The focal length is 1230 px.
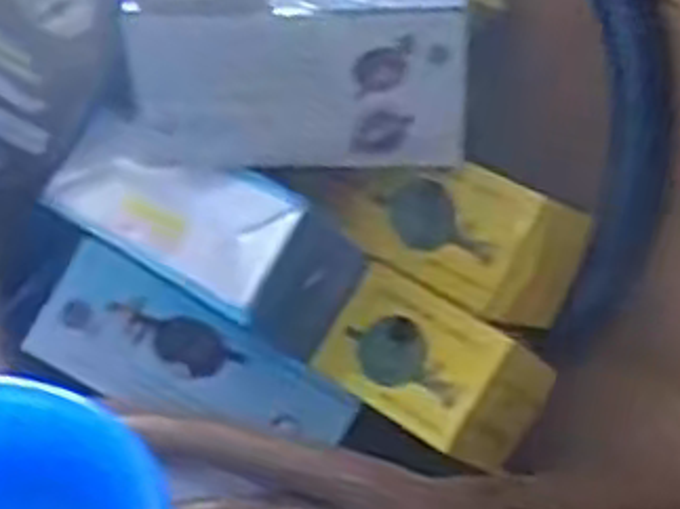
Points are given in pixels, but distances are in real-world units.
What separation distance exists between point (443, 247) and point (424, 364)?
0.07 m

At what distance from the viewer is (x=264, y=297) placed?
0.64 m

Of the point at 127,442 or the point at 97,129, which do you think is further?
the point at 97,129

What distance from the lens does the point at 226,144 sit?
0.67 metres

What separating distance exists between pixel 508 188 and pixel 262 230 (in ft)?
0.44

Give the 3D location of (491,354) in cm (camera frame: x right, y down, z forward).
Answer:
(7.9, 5.2, 63.8)

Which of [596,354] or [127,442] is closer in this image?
[127,442]

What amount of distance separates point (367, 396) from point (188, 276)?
0.12 metres

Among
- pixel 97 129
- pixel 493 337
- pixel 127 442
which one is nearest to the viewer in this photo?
pixel 127 442

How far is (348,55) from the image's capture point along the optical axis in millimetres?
631

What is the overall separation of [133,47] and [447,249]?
0.20 metres

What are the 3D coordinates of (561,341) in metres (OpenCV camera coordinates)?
(0.126, 0.050, 0.699)

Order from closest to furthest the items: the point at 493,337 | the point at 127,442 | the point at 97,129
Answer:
the point at 127,442, the point at 493,337, the point at 97,129

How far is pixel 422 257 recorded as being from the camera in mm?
691

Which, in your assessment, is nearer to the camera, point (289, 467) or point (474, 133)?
point (289, 467)

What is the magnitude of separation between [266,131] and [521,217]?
143mm

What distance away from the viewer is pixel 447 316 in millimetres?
657

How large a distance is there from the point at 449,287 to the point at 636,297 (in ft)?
0.36

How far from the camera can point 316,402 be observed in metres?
0.68

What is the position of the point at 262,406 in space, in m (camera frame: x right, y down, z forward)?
(-0.044, 0.085, 0.681)

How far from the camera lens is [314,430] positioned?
676 mm

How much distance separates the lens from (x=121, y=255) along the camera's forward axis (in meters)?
0.69

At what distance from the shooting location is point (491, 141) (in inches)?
31.34
